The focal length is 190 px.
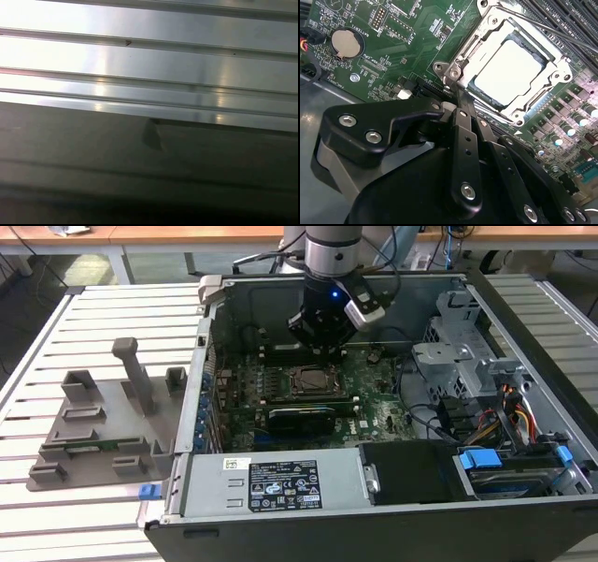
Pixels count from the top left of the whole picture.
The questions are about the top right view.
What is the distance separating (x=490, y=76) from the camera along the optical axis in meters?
0.148

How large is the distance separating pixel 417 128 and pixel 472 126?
0.126 ft

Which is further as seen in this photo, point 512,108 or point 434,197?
point 512,108

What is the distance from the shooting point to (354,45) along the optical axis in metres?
0.135

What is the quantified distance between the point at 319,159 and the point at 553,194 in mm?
106

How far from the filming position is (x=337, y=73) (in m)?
0.151

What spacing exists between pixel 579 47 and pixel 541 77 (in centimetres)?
3.6

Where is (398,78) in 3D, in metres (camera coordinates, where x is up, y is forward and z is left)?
(0.027, 0.155, 0.042)

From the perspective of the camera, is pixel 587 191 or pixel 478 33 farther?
pixel 587 191

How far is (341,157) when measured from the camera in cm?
7.0

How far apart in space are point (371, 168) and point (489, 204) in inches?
1.88

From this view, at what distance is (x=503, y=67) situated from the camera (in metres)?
0.144

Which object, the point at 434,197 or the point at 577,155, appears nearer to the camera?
the point at 434,197

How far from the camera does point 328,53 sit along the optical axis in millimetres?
143

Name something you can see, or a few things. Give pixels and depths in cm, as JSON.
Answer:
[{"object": "cpu", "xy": [508, 70], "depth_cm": 14.5}, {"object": "round coin battery", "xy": [346, 43], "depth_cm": 13.4}]

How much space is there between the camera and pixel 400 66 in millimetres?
150

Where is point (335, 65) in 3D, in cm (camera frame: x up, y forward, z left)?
(3.6, 14.7, 9.1)

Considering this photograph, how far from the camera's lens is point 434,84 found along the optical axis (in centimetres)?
15.8
